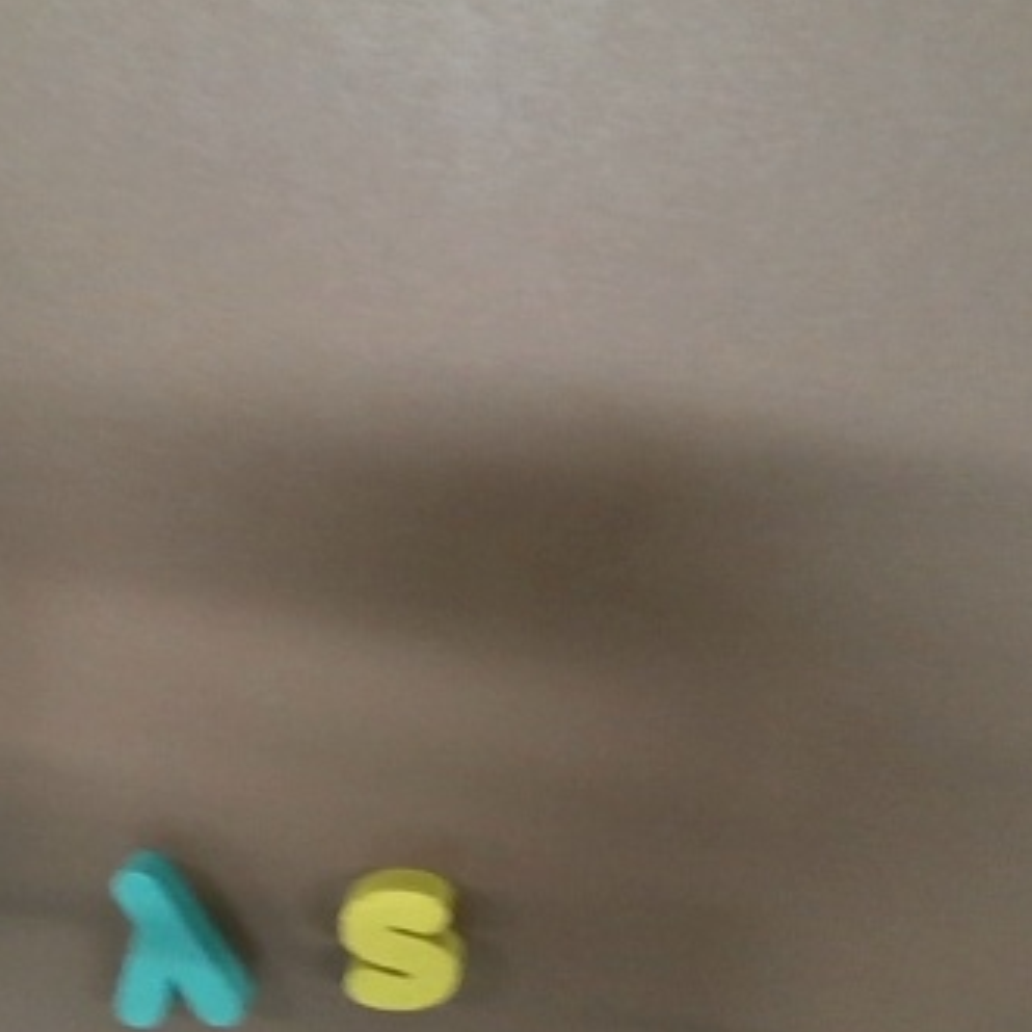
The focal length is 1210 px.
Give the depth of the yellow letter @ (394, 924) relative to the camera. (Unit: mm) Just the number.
210
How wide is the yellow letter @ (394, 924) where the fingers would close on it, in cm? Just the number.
2.1
